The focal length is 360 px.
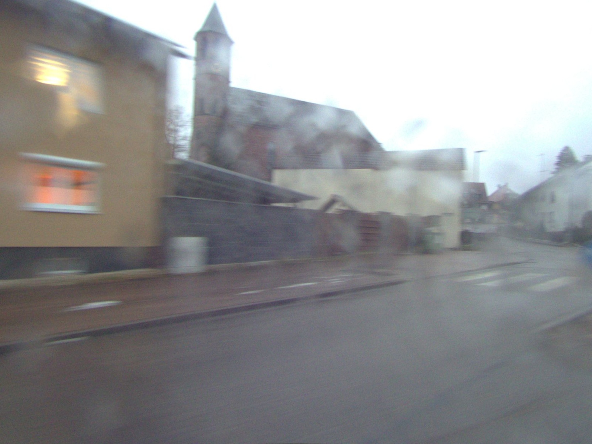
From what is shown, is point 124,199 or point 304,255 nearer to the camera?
point 124,199

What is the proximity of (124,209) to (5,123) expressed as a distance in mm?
3109

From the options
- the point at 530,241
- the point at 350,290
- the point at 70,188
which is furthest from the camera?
the point at 70,188

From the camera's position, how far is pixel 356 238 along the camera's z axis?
52.3ft

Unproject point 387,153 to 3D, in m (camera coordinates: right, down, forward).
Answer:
(7.08, -5.08, 28.13)

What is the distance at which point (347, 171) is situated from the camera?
89.8 ft

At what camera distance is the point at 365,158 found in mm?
27939

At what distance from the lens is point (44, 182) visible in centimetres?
878

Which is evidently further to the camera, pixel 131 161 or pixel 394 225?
pixel 394 225

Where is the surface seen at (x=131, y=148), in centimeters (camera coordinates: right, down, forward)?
(-453, -194, 1008)

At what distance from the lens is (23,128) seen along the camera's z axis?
8394mm

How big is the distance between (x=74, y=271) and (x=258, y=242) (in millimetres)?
5277

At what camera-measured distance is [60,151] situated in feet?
29.2

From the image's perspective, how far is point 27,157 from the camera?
8506 millimetres

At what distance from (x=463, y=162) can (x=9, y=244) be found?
79.4 ft

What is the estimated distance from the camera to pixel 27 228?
27.7 feet

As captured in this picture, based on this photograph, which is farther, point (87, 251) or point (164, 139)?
point (164, 139)

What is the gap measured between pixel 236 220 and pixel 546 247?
848 centimetres

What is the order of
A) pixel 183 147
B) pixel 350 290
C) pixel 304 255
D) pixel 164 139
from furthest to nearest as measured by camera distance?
pixel 183 147 > pixel 304 255 > pixel 164 139 > pixel 350 290

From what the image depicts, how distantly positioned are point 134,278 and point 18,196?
310cm

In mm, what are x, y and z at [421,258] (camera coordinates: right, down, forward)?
(5036, 1401, 14592)

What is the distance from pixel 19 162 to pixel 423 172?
22.7m

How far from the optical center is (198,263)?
10588mm
